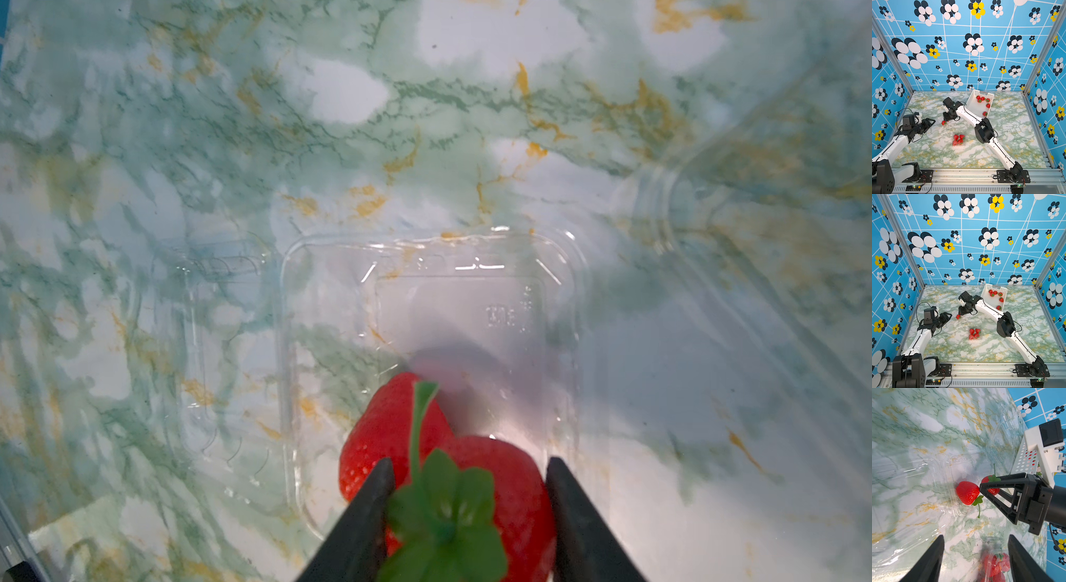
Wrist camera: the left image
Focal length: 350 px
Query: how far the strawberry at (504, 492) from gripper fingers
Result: 2.2 centimeters
